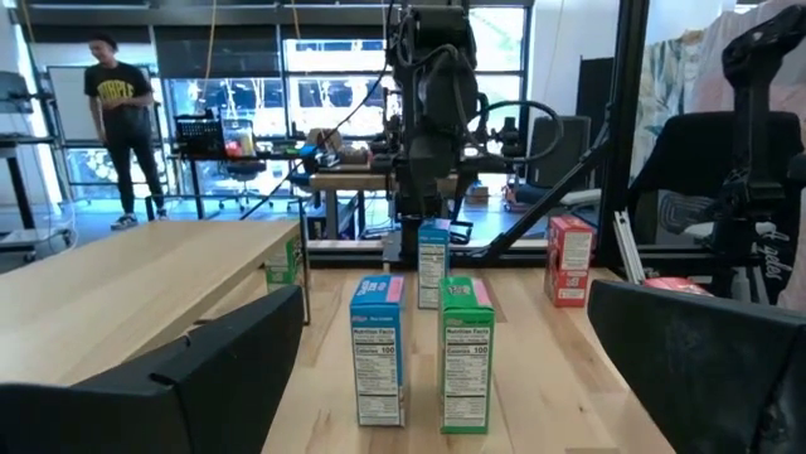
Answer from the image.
Prompt: Should the TCP slide left or right to align with the blue box at (375, 304)?
Response: left

Prompt: Which one, up or down in the camera frame, makes the tool point straight at the green box at (466, 313)?
Response: down

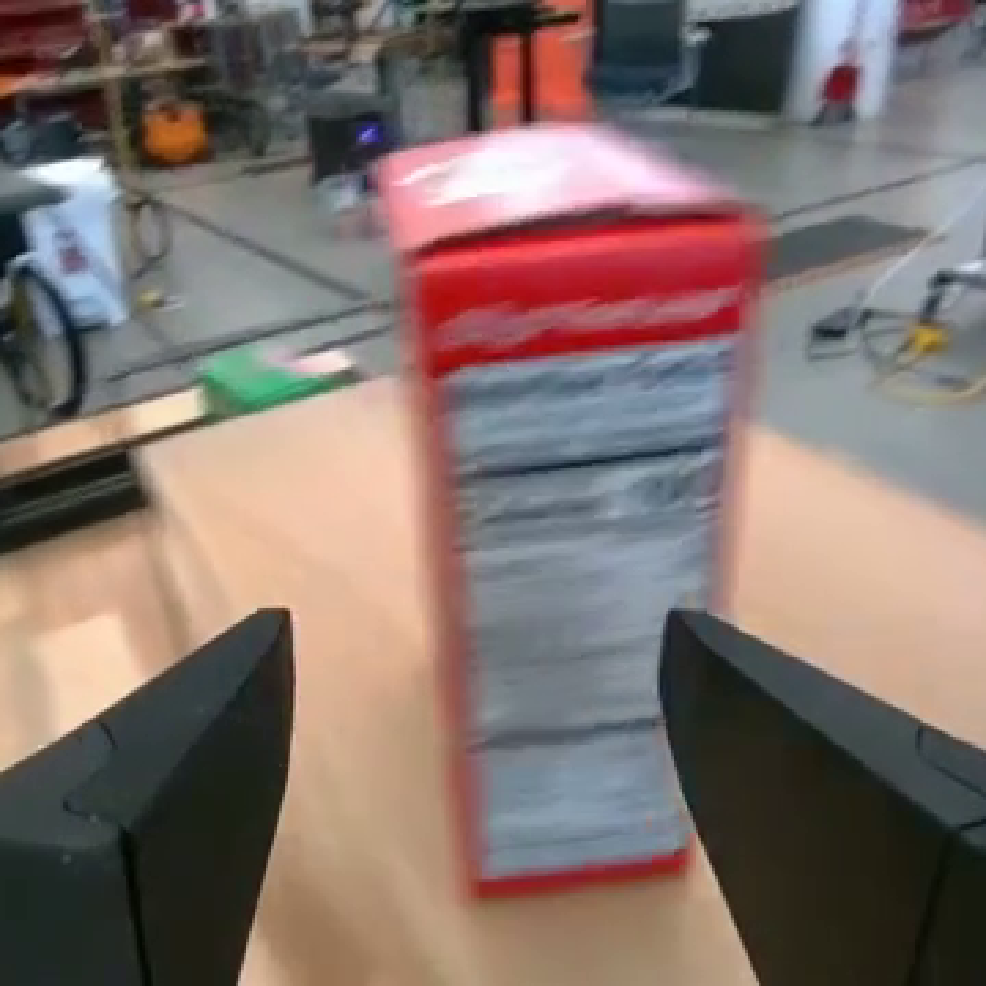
Prompt: Should the TCP slide left or right to align with the red box at (582, 250)?
Response: right

Prompt: Which one, up or down in the camera frame, makes the tool point straight at the red box at (582, 250)?
Response: up

